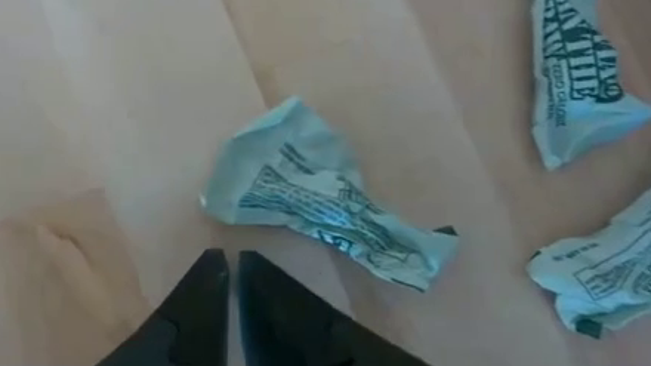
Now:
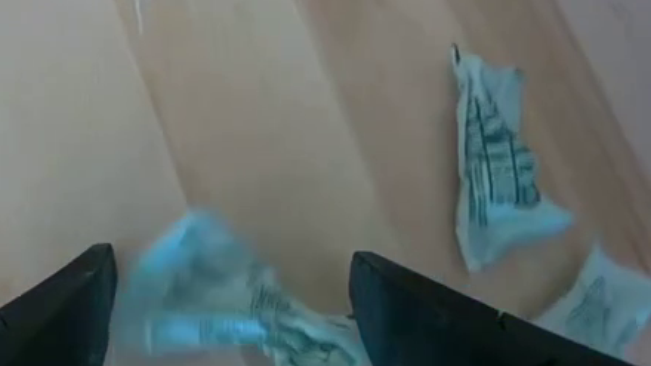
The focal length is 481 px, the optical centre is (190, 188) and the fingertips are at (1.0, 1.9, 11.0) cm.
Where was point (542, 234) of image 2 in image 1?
[624, 129]
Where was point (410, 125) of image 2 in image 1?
[486, 30]
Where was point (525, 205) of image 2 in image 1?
[608, 99]
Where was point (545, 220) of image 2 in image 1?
[627, 113]
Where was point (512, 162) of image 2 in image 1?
[594, 57]
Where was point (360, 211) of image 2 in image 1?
[436, 116]
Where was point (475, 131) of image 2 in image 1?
[553, 29]
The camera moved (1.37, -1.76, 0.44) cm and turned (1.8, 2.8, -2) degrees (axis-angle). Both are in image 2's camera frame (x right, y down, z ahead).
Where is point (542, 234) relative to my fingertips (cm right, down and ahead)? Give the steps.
Same point in image 1: (624, 129)
Lens distortion: small
With the camera's turn undone = (624, 129) rotated by (-1.8, -2.8, 2) degrees = (583, 160)
Parallax in y = 160 - 234 = -74 px
Pixels from centre = 160 - 188 = -28 px
Depth = (focal length * move down - pixels from centre * move ahead) / parallax = (481 * (-1.76) - (-28) * 0.44) / (-74) = (-846.56 - (-12.32)) / (-74) = -834.24 / (-74) = 11.3 cm
Right of the camera = (x - centre x) * depth / focal length = (542 - 190) * 11.3 / 481 = 8.3 cm
Down from the camera = (y - centre y) * depth / focal length = (234 - 188) * 11.3 / 481 = 1.1 cm
Offset = (right, down, depth) - fingertips = (8.3, 1.1, 11.3) - (1.0, 1.9, 11.0) = (7.3, -0.8, 0.3) cm
If I closed now, would that point be between the fingertips? no
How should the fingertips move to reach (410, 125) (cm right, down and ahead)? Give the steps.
Same point in image 1: (486, 30)
Lens distortion: small
With the camera's turn undone = (486, 30) rotated by (-1.8, -2.8, 2) degrees = (457, 60)
Parallax in y = 60 - 125 = -65 px
Pixels from centre = 60 - 188 = -128 px
Depth = (focal length * move down - pixels from centre * move ahead) / parallax = (481 * (-1.76) - (-128) * 0.44) / (-65) = (-846.56 - (-56.32)) / (-65) = -790.24 / (-65) = 12.2 cm
Right of the camera = (x - centre x) * depth / focal length = (410 - 190) * 12.2 / 481 = 5.6 cm
Down from the camera = (y - centre y) * depth / focal length = (125 - 188) * 12.2 / 481 = -1.6 cm
Offset = (right, down, depth) - fingertips = (5.6, -1.6, 12.2) - (1.0, 1.9, 11.0) = (4.6, -3.5, 1.2) cm
If I closed now, would that point be between the fingertips? no
